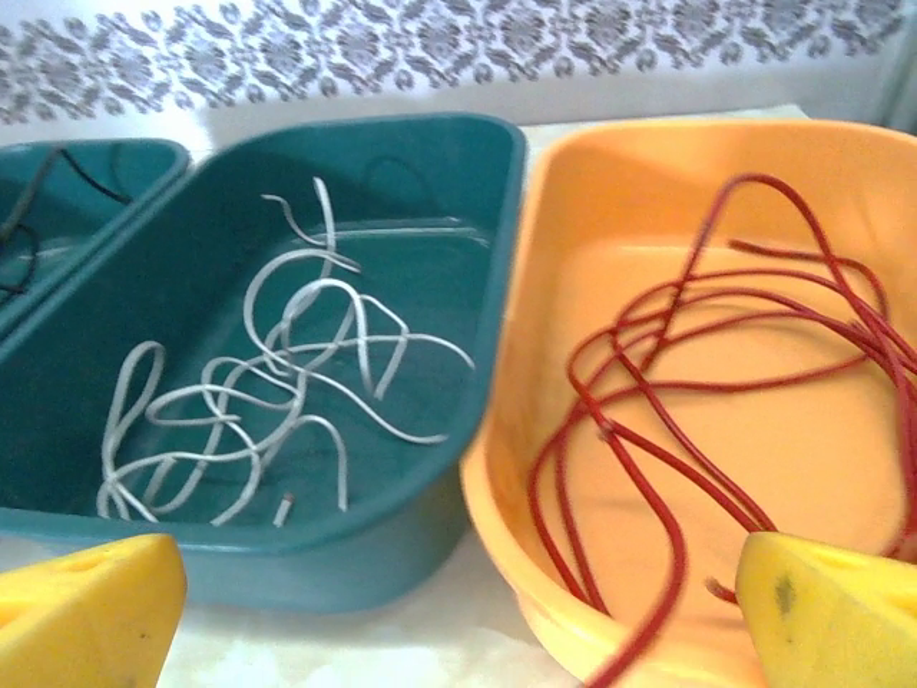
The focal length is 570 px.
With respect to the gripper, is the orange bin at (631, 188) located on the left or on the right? The answer is right.
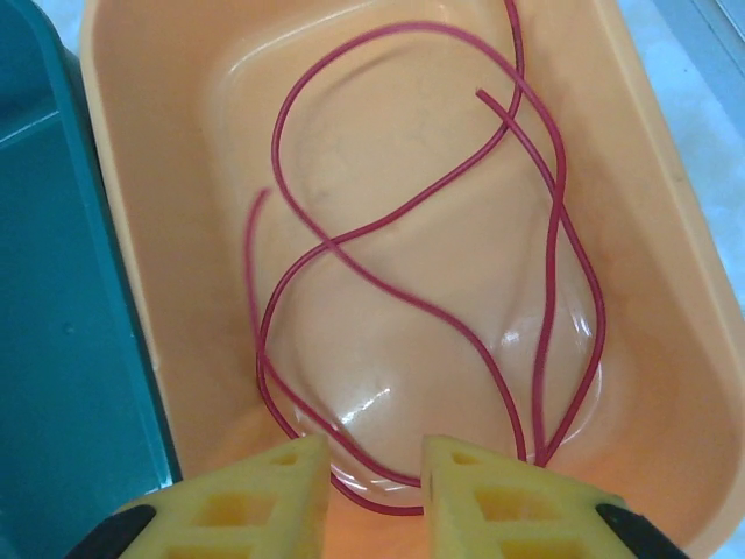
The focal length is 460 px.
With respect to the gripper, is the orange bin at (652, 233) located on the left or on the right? The answer is right.
